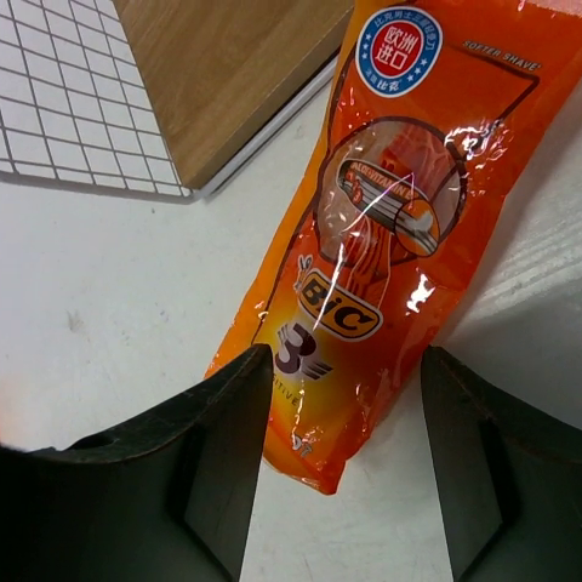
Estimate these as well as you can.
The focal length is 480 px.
**Question:** what's the forward distance to the orange razor packet at x=451, y=87 from the fingertips along the tool axis
**Answer:** That'd be 3.4 cm.

**Question:** How far left/right must the TCP travel to sit in line with the orange razor packet at x=451, y=87?
**Answer:** For the orange razor packet at x=451, y=87: 2.9 cm to the right.

